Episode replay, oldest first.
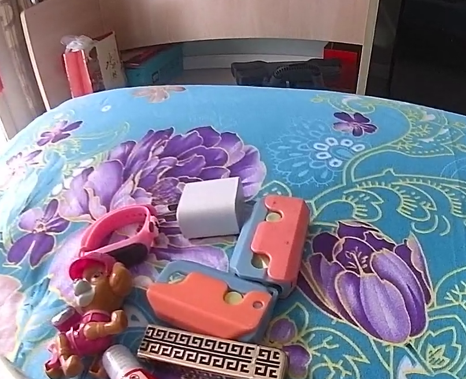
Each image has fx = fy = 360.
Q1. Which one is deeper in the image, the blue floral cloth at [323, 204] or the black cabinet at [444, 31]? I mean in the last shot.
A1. black cabinet

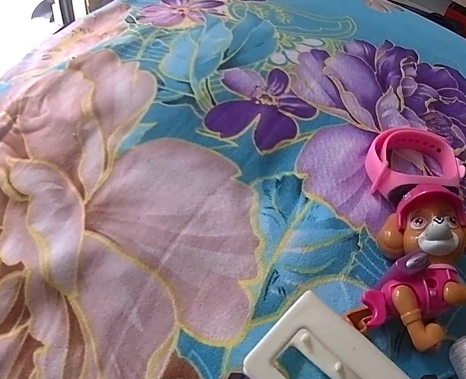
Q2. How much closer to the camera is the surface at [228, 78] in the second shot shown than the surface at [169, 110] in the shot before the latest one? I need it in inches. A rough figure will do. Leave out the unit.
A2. 8

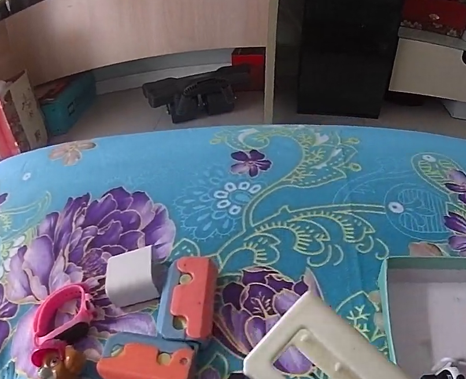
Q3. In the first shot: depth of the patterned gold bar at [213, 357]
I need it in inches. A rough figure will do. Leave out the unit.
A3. 6

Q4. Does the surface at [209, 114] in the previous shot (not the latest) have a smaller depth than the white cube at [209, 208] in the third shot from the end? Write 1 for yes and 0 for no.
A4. 1

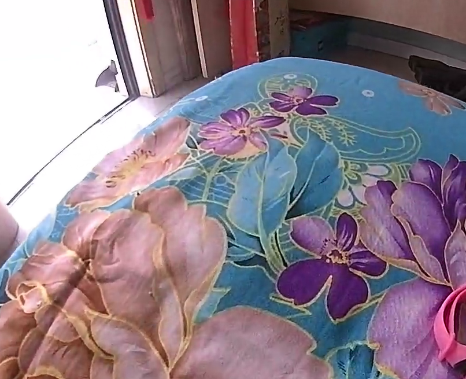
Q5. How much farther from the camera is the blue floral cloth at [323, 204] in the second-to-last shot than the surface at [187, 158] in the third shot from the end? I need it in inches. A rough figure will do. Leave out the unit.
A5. 6

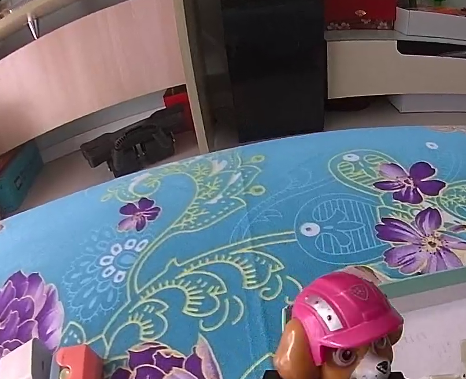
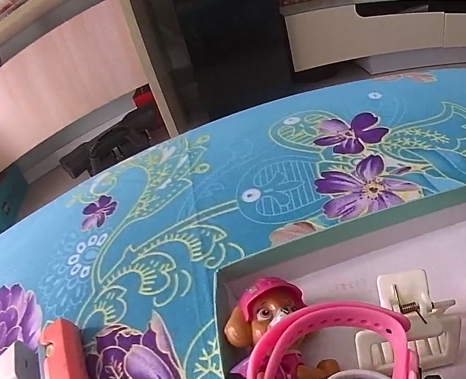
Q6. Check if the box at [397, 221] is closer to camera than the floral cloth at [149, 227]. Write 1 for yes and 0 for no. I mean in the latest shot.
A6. 1

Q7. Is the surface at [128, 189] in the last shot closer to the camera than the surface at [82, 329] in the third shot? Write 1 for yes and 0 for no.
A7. 0

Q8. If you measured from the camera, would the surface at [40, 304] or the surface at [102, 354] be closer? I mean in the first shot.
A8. surface at [102, 354]

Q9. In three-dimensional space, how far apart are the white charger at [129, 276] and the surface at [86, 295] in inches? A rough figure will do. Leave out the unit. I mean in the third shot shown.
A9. 2

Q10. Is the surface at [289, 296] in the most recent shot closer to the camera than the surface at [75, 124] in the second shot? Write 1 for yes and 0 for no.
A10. 1

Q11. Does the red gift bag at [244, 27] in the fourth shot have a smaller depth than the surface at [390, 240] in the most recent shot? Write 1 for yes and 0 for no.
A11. 0

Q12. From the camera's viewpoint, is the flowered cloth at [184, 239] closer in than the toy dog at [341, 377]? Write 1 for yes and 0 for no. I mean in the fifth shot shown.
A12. 0

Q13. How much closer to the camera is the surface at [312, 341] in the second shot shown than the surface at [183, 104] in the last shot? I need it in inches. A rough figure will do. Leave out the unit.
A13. 52

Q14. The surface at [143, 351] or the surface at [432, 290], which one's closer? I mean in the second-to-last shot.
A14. surface at [432, 290]

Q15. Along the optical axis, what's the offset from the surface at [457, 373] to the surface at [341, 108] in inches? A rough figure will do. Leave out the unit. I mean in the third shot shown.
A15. 45

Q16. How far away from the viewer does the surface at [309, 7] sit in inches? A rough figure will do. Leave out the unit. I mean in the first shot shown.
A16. 50

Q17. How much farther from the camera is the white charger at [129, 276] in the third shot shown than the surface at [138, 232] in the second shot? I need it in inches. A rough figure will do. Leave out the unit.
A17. 4

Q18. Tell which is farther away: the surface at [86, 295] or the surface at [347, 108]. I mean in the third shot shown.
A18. surface at [347, 108]

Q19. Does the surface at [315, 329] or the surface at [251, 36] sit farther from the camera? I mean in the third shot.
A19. surface at [251, 36]

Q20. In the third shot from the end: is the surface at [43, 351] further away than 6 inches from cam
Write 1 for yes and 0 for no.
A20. 1

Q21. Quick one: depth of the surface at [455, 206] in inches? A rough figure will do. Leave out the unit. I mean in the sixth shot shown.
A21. 8

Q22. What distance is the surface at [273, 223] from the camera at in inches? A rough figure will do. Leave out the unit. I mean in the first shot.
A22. 9

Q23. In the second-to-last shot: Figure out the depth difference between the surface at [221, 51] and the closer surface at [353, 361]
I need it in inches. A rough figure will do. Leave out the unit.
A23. 50

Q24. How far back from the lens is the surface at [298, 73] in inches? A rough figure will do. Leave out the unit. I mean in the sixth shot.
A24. 54

